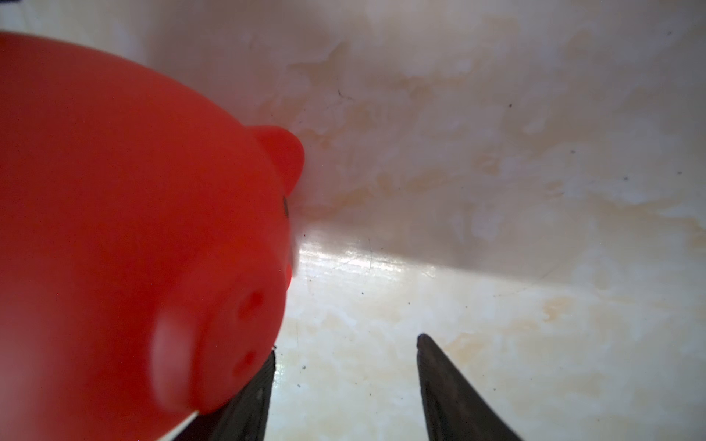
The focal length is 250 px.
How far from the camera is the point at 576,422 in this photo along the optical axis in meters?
0.140

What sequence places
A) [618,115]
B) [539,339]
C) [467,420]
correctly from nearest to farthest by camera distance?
[467,420], [618,115], [539,339]

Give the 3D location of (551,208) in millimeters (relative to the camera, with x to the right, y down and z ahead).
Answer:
(94, -1, 111)

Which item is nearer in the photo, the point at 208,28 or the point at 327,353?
the point at 208,28

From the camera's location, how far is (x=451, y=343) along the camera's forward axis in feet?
0.451

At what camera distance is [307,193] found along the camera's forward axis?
0.413ft

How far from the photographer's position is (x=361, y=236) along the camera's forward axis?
0.128m

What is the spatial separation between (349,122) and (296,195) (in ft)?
0.140

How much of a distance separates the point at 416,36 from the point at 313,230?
3.69 inches

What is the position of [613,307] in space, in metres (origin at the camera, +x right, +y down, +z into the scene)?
(0.131, 0.043, 0.119)

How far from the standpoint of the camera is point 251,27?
10.9 cm

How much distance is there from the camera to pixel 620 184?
0.105 metres

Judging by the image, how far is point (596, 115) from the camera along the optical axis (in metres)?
0.100

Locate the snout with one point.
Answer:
(228, 324)

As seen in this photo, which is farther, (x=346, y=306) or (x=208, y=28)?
(x=346, y=306)

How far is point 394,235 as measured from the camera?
0.125 m

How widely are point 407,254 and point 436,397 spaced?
5.9 cm

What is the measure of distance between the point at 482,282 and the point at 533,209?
0.040 m
